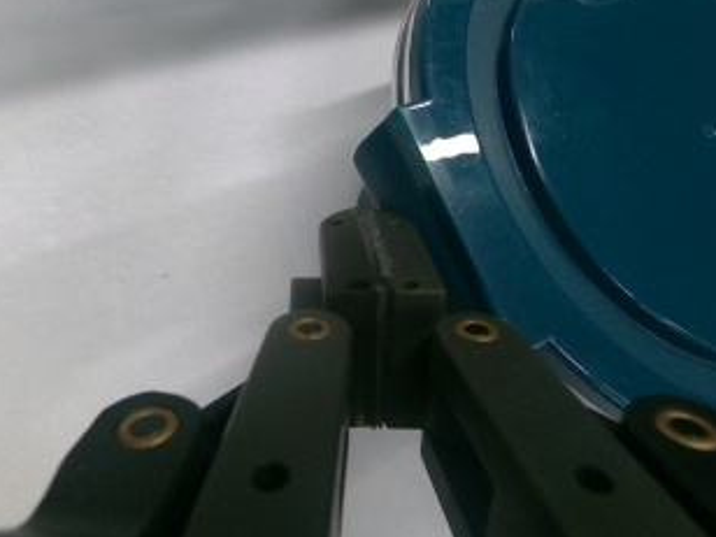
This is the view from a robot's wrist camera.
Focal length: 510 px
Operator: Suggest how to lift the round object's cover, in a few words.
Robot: Pry up gently at the rim's tab
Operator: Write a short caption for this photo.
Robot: Closed gripper beside a teal lid
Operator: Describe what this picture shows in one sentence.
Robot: A dark gripper with closed jaws reaches toward the angular tab on the rim of a round, dark teal lid resting on a pale surface.
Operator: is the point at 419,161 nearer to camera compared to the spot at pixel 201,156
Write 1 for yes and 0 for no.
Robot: 1
